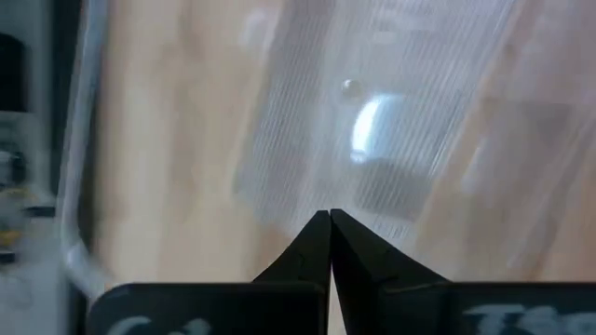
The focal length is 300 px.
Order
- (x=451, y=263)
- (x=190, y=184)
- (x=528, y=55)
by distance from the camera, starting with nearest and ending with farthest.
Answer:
(x=528, y=55) < (x=451, y=263) < (x=190, y=184)

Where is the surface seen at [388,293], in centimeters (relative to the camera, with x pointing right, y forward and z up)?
(1.6, 5.4, -2.2)

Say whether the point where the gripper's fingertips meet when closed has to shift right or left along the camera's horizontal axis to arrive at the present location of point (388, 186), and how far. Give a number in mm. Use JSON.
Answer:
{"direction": "right", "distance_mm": 40}

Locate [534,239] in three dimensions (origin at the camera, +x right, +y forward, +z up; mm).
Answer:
(110, 141, -33)

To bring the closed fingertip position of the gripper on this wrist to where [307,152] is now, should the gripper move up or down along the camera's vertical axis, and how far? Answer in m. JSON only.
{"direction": "up", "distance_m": 0.031}

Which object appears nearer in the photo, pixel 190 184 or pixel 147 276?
pixel 190 184

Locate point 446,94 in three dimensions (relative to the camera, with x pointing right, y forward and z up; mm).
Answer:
(75, 154, 39)

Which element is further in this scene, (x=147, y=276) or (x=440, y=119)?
(x=147, y=276)

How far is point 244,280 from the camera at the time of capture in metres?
0.223

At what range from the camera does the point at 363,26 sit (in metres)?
0.171

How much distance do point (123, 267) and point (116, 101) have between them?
0.158 metres

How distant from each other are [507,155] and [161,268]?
26.8 cm

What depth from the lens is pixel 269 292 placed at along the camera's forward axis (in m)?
0.035

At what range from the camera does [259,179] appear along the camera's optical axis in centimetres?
21.1

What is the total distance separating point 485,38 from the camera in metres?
0.145

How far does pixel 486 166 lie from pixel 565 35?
0.211 ft

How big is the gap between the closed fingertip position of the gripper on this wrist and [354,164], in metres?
0.076

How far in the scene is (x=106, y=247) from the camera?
29.9 cm

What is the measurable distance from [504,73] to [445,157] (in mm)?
47

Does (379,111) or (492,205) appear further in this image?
(379,111)

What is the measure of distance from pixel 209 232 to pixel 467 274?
17.6 centimetres

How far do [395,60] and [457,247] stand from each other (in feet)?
0.347

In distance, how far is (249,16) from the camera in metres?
0.205

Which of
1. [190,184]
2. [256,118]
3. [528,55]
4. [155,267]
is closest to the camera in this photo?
[528,55]

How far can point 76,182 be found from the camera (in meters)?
0.311

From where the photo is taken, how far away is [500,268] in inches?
5.83

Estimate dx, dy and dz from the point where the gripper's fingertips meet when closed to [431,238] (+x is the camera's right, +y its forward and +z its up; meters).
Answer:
(0.060, 0.052, -0.017)
